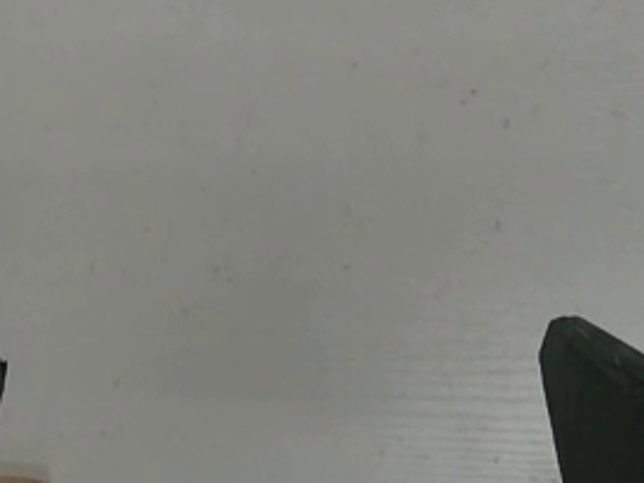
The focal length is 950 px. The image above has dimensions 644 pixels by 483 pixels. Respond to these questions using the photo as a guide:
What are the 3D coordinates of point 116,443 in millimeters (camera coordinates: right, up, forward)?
(-77, -75, 353)

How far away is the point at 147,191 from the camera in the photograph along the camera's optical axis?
1.282 ft

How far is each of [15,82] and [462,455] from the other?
252mm

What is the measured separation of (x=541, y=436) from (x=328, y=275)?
0.322 ft

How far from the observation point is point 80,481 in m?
0.350

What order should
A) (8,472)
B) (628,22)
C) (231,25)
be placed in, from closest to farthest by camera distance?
(8,472)
(628,22)
(231,25)

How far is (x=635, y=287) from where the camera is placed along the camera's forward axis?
1.142 ft

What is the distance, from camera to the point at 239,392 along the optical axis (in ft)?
1.161

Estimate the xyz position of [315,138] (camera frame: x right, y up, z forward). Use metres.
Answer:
(-0.003, 0.042, 0.389)

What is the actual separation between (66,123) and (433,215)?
164 mm

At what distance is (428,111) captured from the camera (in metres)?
0.386

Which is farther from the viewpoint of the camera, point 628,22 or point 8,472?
point 628,22

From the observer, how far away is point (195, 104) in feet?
1.322

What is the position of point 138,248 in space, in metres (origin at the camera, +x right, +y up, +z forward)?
(-0.074, -0.003, 0.381)

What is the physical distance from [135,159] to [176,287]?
0.061 m

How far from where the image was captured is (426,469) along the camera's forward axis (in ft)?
1.096

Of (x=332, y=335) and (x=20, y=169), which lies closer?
(x=332, y=335)

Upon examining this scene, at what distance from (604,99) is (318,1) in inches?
5.08

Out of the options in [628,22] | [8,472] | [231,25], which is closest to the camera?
[8,472]

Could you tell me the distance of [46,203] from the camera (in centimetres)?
39.5

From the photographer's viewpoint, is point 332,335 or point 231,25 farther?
point 231,25

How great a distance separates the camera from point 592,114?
376 millimetres
